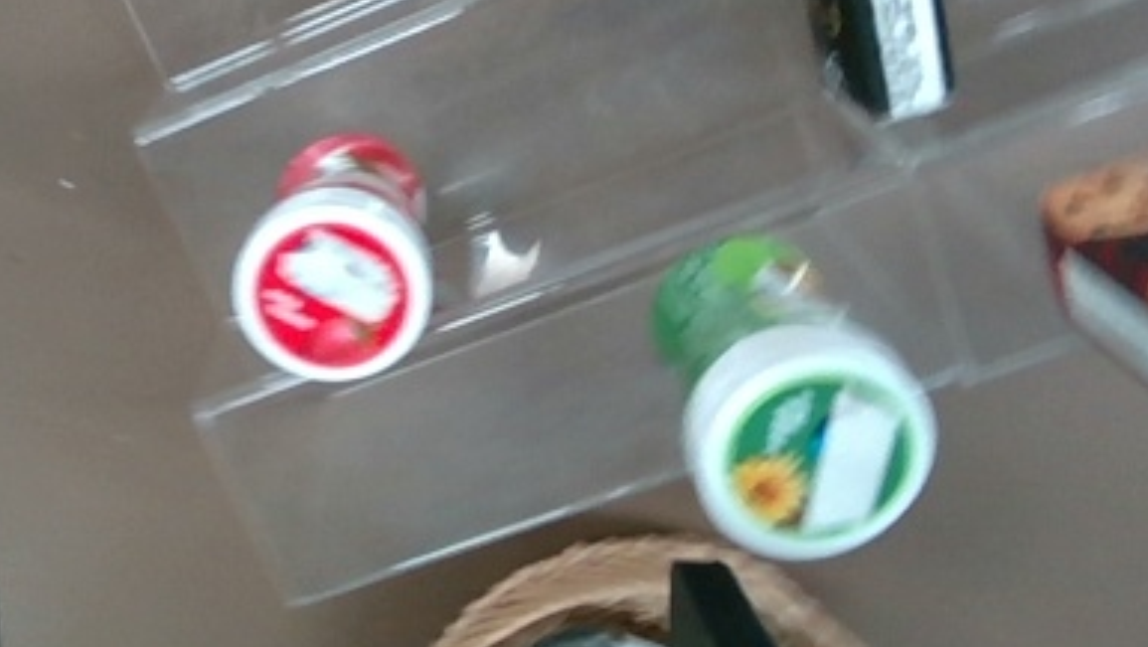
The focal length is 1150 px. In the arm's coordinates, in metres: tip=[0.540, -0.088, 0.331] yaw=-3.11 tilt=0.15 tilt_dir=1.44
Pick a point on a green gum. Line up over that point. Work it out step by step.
Green gum: at (800, 424)
Where the gripper would land: (402, 127)
Offset right in the picture ≈ 0.097 m
Offset up in the picture ≈ -0.038 m
Picture right, in the arm's axes = (cos(yaw), sin(yaw)) = (cos(-3.11), sin(-3.11)) = (-1.000, -0.032)
Picture up, in the arm's axes = (-sin(yaw), cos(yaw)) = (0.032, -1.000)
Move = offset right × picture right + offset up × picture up = 0.097 × (-1.000, -0.032) + (-0.038) × (0.032, -1.000) = (-0.098, 0.035) m
Goal = tip + move = (0.540, -0.088) + (-0.098, 0.035) = (0.442, -0.053) m
Length of the move = √((-0.098)² + 0.035²) = 0.104 m
Lined up to begin with (within 0.02 m)? 0.104 ≥ 0.02, so no
